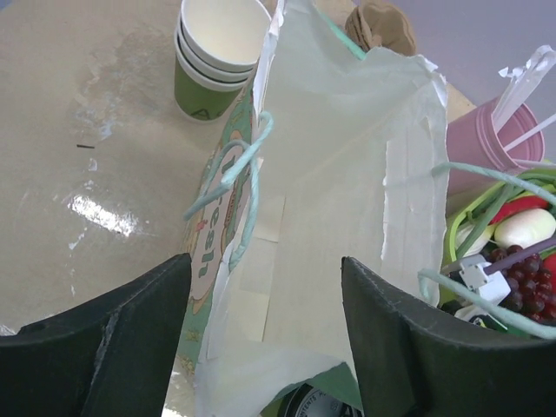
the bag seen at <352, 149> side relative to gripper (left/right) = Right
